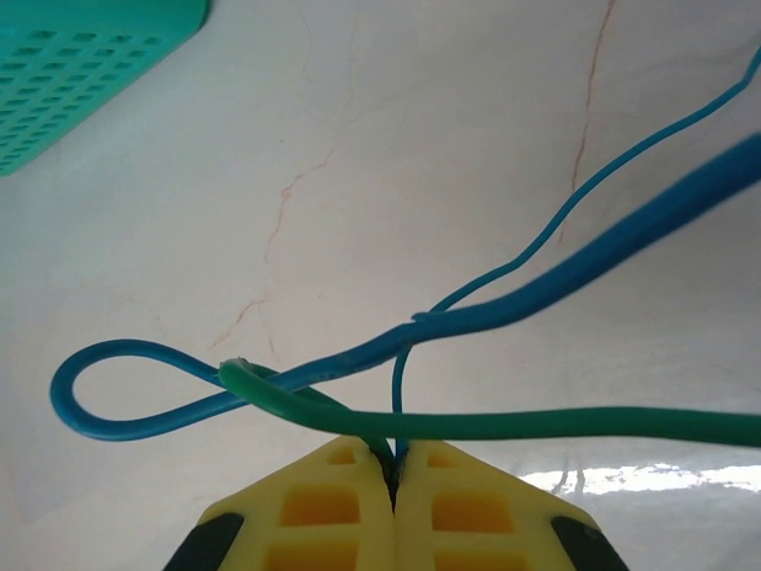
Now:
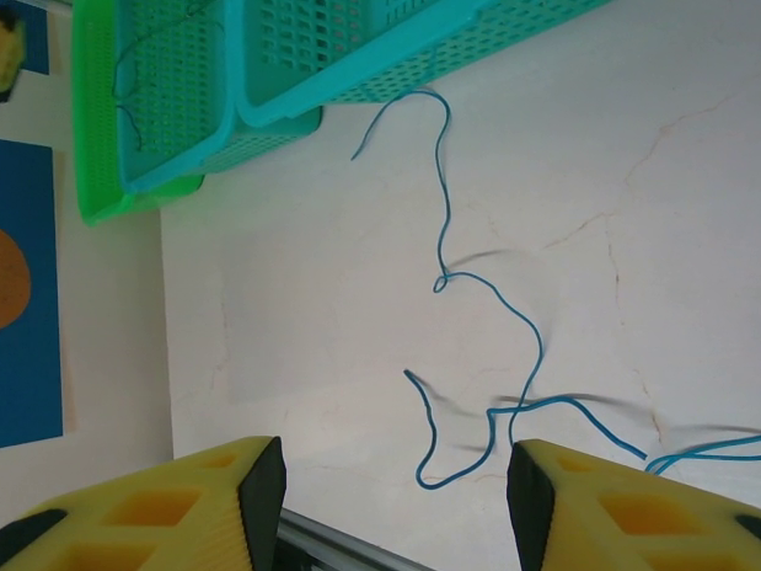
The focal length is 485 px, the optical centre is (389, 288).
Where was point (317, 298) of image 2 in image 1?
[17, 423]
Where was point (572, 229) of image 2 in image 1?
[231, 321]
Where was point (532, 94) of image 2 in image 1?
[155, 154]
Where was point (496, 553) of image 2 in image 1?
out of view
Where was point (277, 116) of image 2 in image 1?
out of view
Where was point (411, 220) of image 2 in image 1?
[81, 320]
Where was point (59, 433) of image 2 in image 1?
out of view
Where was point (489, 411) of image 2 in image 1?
hidden
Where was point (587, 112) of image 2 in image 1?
[210, 174]
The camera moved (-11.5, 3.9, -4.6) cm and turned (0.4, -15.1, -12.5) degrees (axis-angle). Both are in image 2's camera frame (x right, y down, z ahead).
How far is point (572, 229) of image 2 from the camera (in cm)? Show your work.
In image 1: (231, 321)
Lens distortion: small
Without the rotation = (231, 321) rotated by (-0.4, 15.1, 12.5) degrees = (360, 303)
Parallax in x = 360 − 572 = -212 px
Pixels from centre = 360 − 389 = -29 px
Depth = (focal length × move right − pixels from centre × move ahead) / parallax = (485 × (-11.5) − (-29) × (-4.6)) / (-212) = (-5577.5 − 133.4) / (-212) = -5710.9 / (-212) = 26.9 cm
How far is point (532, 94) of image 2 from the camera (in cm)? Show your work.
In image 1: (155, 154)
Lens distortion: small
Without the rotation = (155, 154) rotated by (-0.4, 15.1, 12.5) degrees = (328, 137)
Parallax in x = 328 − 532 = -204 px
Pixels from centre = 328 − 389 = -61 px
Depth = (focal length × move right − pixels from centre × move ahead) / parallax = (485 × (-11.5) − (-61) × (-4.6)) / (-204) = (-5577.5 − 280.6) / (-204) = -5858.1 / (-204) = 28.7 cm
